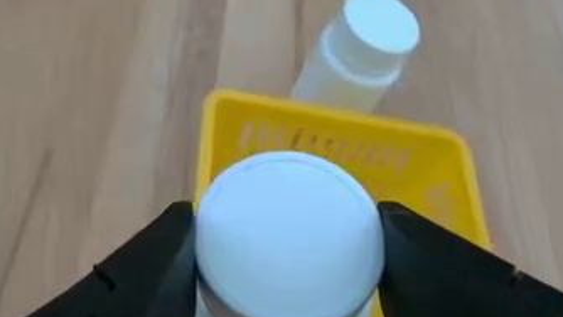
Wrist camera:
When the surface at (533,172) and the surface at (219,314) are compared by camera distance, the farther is the surface at (533,172).
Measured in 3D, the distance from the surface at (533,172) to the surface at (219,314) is 27cm.
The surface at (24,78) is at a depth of 25cm.
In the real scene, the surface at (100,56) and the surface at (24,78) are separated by 4cm, point to point.
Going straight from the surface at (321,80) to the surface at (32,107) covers 14cm.
